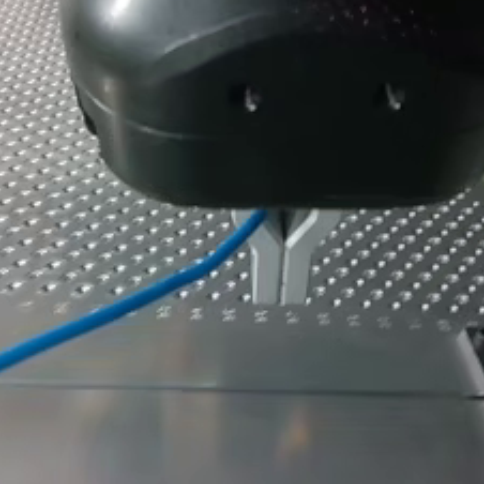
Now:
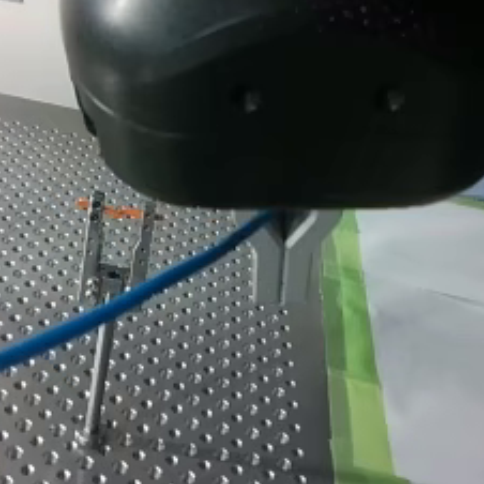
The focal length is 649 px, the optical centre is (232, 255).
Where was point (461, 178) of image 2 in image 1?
on the gripper
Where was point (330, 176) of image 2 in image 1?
on the gripper
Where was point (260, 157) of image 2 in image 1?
on the gripper
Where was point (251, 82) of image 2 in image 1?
on the gripper
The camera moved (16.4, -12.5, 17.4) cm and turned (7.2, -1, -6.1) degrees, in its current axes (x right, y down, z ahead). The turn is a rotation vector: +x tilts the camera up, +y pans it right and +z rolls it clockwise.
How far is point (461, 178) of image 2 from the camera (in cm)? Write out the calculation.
Match in image 1: it moves with the camera, so can't triangulate
Depth ~ 8.7 cm
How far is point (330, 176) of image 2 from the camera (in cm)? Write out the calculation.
Match in image 1: it moves with the camera, so can't triangulate
Depth ~ 8.6 cm
